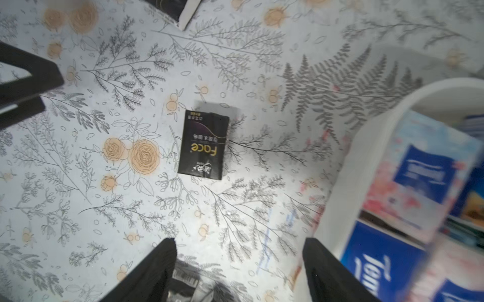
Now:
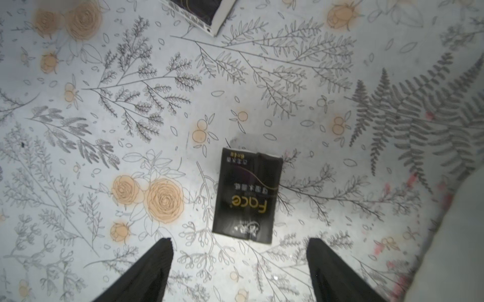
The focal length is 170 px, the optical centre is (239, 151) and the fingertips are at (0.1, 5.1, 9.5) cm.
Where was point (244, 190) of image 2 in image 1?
[200, 139]
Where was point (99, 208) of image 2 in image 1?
[92, 165]
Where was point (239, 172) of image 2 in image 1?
[197, 126]
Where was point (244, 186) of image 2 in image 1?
[200, 136]
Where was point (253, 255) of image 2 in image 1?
[211, 196]
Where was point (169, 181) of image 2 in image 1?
[148, 141]
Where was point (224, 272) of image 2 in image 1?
[190, 211]
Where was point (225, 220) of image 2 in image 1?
[186, 162]
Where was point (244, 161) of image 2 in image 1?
[200, 118]
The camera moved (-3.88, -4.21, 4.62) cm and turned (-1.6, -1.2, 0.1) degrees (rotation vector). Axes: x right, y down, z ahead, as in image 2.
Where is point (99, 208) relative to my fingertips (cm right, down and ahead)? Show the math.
In image 1: (92, 165)
Lens distortion: small
With the camera's turn undone = (92, 165) rotated by (1.6, 1.2, -0.1) degrees = (98, 160)
Shift in y = 160 - 208 = -48 px
Pixels from centre = 160 - 151 = 9 px
Depth = (focal length * move down - pixels from centre * move ahead) / shift = (170 * (-4.21) - 9 * 4.62) / (-48) = (-715.7 - 41.58) / (-48) = -757.28 / (-48) = 15.8 cm
Right of the camera ~ -13.1 cm
Down from the camera ~ 5.0 cm
From the fingertips = (right, down, depth) - fingertips = (-13.1, 5.0, 15.8) - (0.1, 5.1, 9.5) = (-13.2, -0.1, 6.3) cm
Would the fingertips close on that exact spot? no
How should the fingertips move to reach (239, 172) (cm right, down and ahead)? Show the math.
In image 1: (197, 126)
Lens distortion: small, but non-square pixels can throw off triangulation
Estimated depth ~ 12.4 cm
Right of the camera = (x - centre x) * depth / focal length = (239 - 239) * 12.4 / 170 = 0.0 cm
Down from the camera = (y - centre y) * depth / focal length = (172 - 151) * 12.4 / 170 = 1.5 cm
From the fingertips = (right, down, depth) - fingertips = (0.0, 1.5, 12.4) - (0.1, 5.1, 9.5) = (-0.1, -3.6, 2.9) cm
Would the fingertips close on that exact spot? no
